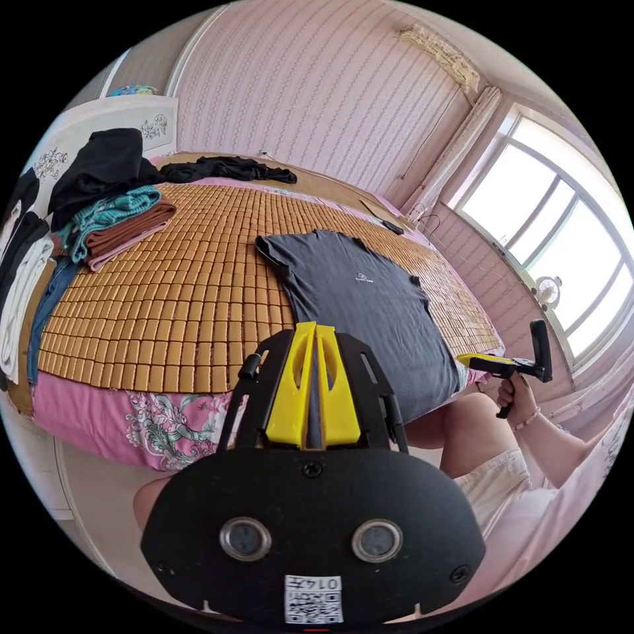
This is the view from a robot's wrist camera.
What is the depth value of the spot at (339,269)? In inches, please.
roughly 23.1 inches
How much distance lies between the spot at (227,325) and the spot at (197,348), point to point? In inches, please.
roughly 2.8 inches
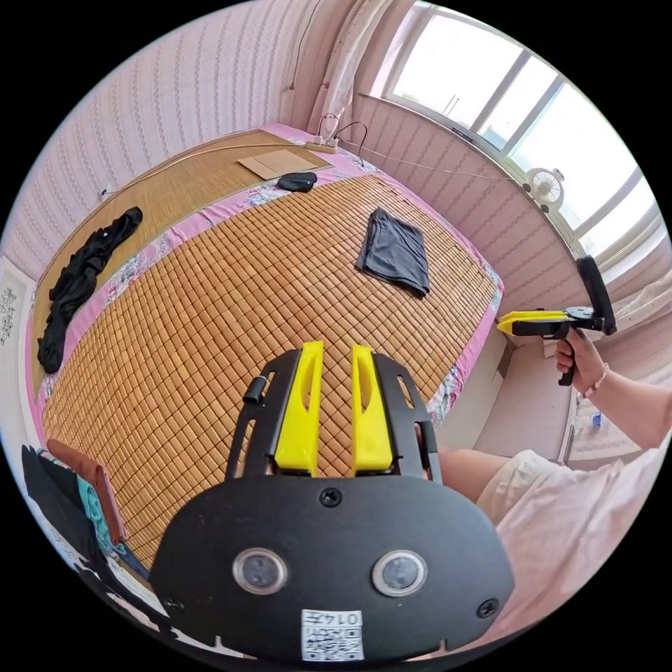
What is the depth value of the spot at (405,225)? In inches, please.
roughly 29.7 inches
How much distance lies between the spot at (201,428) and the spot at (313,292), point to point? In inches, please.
roughly 18.5 inches
